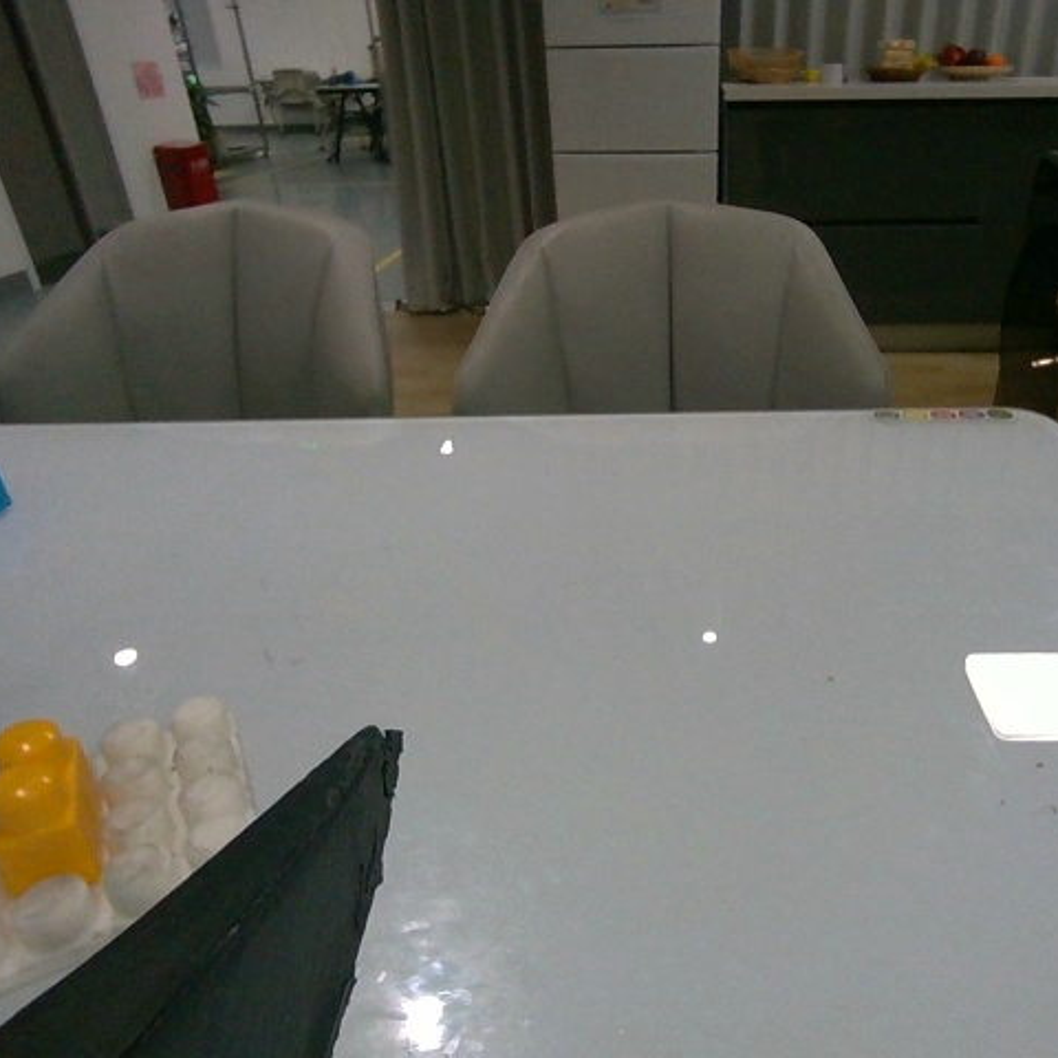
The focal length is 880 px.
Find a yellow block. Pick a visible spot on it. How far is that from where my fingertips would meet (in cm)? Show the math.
Where the fingertips would meet: at (717, 736), depth: about 10.0 cm
Yellow block: at (38, 801), depth: about 35.9 cm
Ahead = object depth - fingertip depth = 35.9 - 10.0 = 25.9 cm
Right of the fingertips: about -26.0 cm
Down from the fingertips: about 8.6 cm
Total distance = sqrt(ahead^2 + right^2 + down^2) = sqrt(25.9^2 + (-26.0)^2 + 8.6^2) = 37.7 cm
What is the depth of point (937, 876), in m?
0.402
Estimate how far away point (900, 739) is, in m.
0.483
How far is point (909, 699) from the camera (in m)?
0.511
